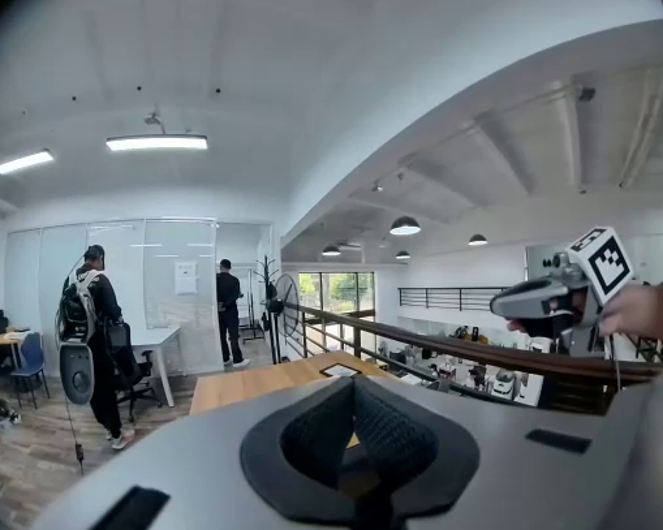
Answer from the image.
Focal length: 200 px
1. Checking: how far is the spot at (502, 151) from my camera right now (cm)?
269 centimeters
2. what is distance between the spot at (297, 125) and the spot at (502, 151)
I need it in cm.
365 centimeters
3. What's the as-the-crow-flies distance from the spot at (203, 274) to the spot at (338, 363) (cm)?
244 centimeters
